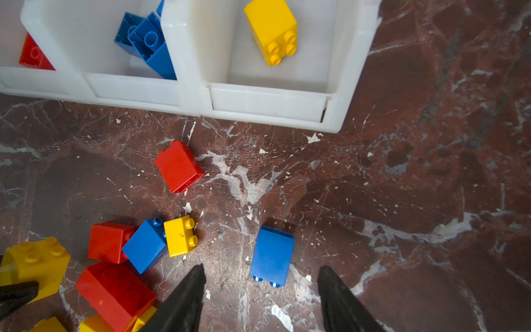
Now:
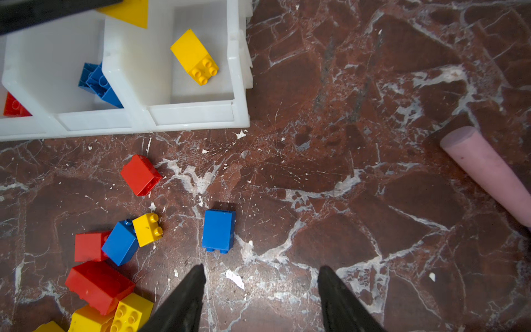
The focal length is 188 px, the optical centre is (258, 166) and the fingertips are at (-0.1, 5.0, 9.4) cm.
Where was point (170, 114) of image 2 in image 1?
[237, 98]
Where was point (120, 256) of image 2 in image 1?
[144, 263]
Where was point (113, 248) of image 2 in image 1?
[136, 252]
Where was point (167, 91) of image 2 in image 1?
[226, 67]
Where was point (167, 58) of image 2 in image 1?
[233, 22]
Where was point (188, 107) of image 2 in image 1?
[264, 94]
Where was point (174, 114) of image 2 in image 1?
[242, 99]
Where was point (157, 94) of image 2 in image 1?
[218, 68]
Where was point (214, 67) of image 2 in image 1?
[294, 45]
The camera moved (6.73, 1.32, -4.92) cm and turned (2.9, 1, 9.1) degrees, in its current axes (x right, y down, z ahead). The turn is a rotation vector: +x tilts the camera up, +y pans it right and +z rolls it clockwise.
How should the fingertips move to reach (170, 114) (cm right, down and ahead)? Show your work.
In image 1: (237, 98)
Lens distortion: small
Without the rotation = (237, 98) rotated by (-2.9, -1, -9.1) degrees = (224, 113)
Shift in x = 224 - 170 = 54 px
Pixels from centre = 224 - 258 = -34 px
Depth = (focal length · move right - pixels from centre · move ahead) / shift = (188 · 6.73 - (-34) · (-4.92)) / 54 = (1265.24 - 167.28) / 54 = 1097.96 / 54 = 20.3 cm
Right of the camera ≈ -9.6 cm
Down from the camera ≈ -5.3 cm
From the fingertips = (right, down, depth) - fingertips = (-9.6, -5.3, 20.3) - (-0.1, 5.0, 9.4) = (-9.5, -10.3, 10.9) cm
Would the fingertips close on that exact spot? no
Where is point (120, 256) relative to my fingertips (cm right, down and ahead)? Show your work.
In image 1: (144, 263)
Lens distortion: small
Without the rotation = (144, 263) rotated by (-2.9, -1, -9.1) degrees = (154, 294)
Shift in y = 294 - 256 = 38 px
Pixels from centre = 294 - 166 = 128 px
Depth = (focal length · move down - pixels from centre · move ahead) / shift = (188 · 1.32 - 128 · (-4.92)) / 38 = (248.16 - (-629.76)) / 38 = 877.92 / 38 = 23.1 cm
Right of the camera ≈ -17.0 cm
Down from the camera ≈ 10.3 cm
From the fingertips = (right, down, depth) - fingertips = (-17.0, 10.3, 23.1) - (-0.1, 5.0, 9.4) = (-16.9, 5.3, 13.7) cm
Would the fingertips close on that exact spot? no
